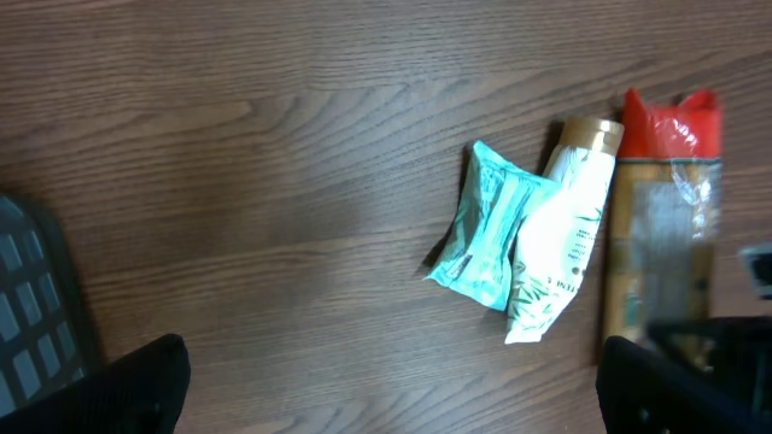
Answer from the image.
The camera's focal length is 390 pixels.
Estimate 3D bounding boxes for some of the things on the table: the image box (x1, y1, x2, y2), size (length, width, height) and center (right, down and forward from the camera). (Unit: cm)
teal plastic packet: [427, 141, 560, 311], [13.1, 7.2, 4.2], [9.0, 0.9, 34.4] cm

